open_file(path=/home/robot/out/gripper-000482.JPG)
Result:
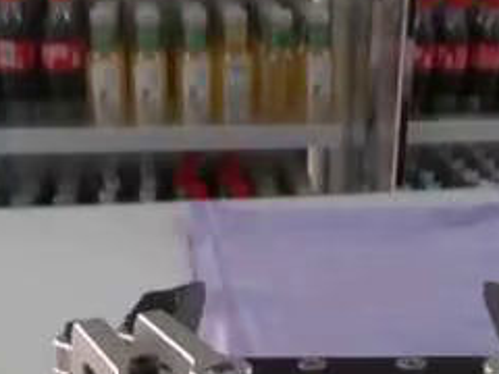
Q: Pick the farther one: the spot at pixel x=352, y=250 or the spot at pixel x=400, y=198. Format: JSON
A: {"result": "spot at pixel x=400, y=198"}
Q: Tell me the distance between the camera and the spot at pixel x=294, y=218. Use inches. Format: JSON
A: {"result_in": 19.7}
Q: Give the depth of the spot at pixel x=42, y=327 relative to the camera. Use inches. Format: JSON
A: {"result_in": 15.2}
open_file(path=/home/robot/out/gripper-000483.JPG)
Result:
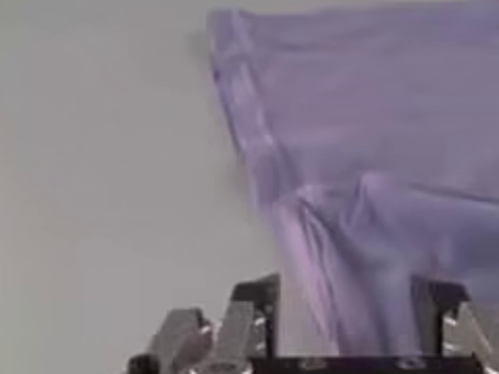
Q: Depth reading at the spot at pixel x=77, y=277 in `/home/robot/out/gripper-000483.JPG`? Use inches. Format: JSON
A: {"result_in": 11.8}
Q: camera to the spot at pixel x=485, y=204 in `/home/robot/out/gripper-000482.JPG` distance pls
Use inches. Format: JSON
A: {"result_in": 20.7}
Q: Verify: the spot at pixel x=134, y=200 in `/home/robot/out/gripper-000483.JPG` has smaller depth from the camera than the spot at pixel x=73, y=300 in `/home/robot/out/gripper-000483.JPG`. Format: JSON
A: {"result": false}
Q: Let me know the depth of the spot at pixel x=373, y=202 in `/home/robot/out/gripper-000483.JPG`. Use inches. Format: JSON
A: {"result_in": 11.9}
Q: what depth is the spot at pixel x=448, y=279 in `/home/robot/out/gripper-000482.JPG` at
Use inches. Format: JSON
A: {"result_in": 17.3}
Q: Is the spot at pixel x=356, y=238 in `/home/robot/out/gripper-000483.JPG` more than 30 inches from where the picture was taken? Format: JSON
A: {"result": false}
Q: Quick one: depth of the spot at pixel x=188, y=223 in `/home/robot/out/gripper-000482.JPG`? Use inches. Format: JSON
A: {"result_in": 19.5}
